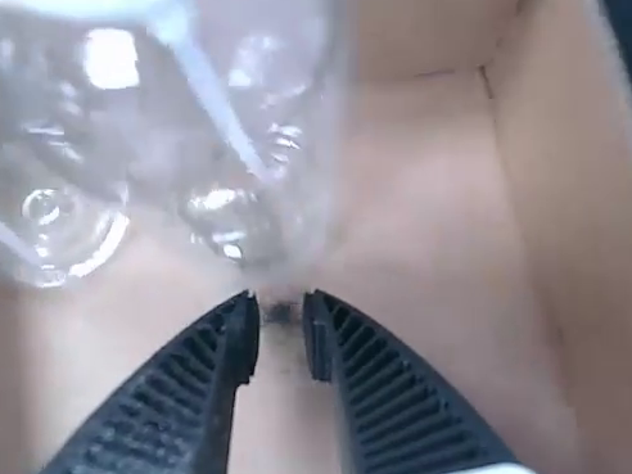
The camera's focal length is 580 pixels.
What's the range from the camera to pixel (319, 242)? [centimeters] I'd say 15.1cm.
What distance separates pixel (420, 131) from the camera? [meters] 0.156m from the camera.
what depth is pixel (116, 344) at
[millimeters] It's about 147mm away.
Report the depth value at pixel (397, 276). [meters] Maybe 0.149m.
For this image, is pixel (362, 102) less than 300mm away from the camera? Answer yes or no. Yes
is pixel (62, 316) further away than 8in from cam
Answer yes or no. No
